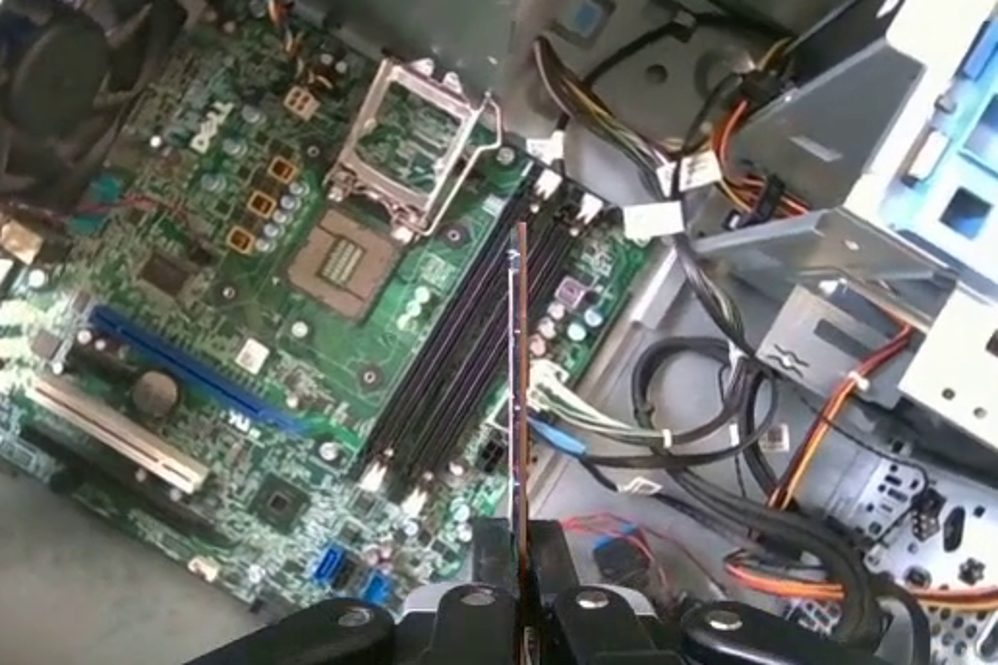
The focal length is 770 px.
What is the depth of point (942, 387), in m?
0.20
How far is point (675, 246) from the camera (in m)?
0.32
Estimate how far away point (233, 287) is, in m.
0.35
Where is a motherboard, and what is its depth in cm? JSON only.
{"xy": [252, 358], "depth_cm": 35.0}
